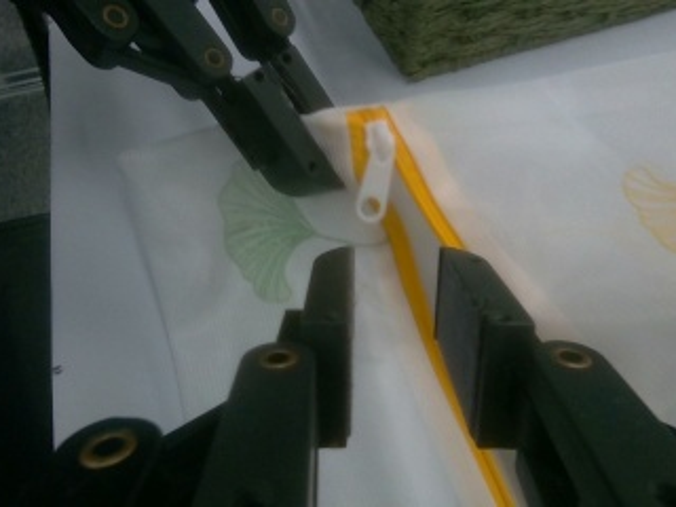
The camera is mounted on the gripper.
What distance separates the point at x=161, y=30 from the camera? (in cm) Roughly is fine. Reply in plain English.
The camera is separated from the point at x=161, y=30 by 12 centimetres.
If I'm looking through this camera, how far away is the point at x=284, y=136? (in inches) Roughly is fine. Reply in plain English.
In this image, the depth of the point at x=284, y=136 is roughly 5 inches.
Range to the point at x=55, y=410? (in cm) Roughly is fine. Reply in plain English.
Measured from the camera, the point at x=55, y=410 is 15 centimetres away.
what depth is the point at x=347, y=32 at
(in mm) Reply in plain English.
The estimated depth of the point at x=347, y=32 from the camera is 247 millimetres.
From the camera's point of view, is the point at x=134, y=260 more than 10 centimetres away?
Yes.
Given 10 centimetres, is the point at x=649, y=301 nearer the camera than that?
No.
